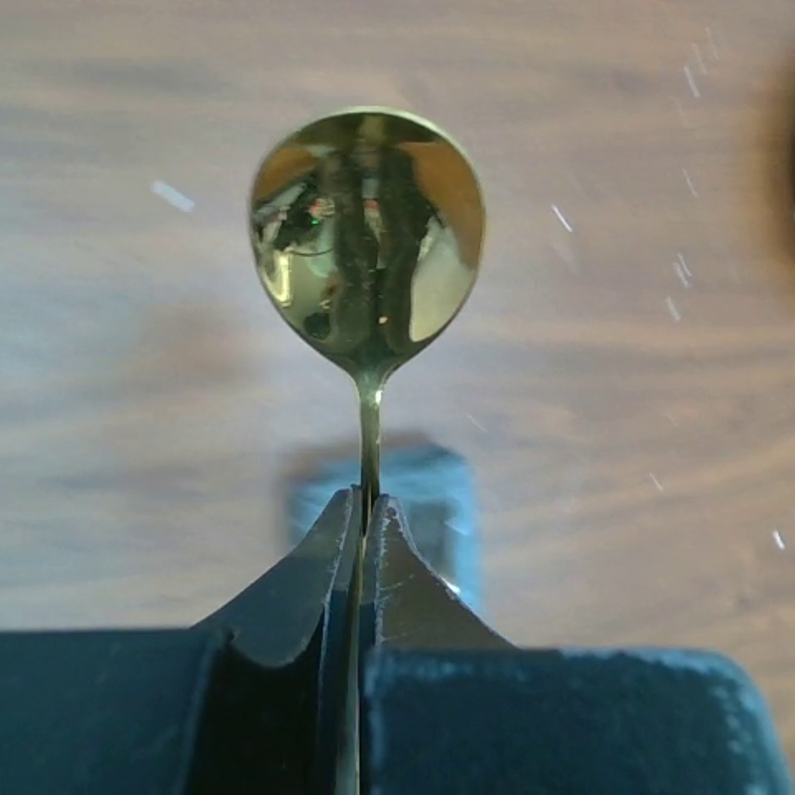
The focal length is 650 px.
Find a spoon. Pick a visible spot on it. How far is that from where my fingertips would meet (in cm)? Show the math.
Where the fingertips would meet: at (367, 509), depth ≈ 14.8 cm
Spoon: at (365, 206), depth ≈ 12.3 cm
Ahead = object depth − fingertip depth = 12.3 − 14.8 = -2.5 cm
Right of the fingertips ≈ 0.1 cm
Down from the fingertips ≈ -6.2 cm
Total distance = √(ahead² + right² + down²) = √((-2.5)² + 0.1² + (-6.2)²) = 6.7 cm
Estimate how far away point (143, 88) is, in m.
0.264
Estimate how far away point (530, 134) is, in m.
0.324
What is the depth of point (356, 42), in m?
0.292
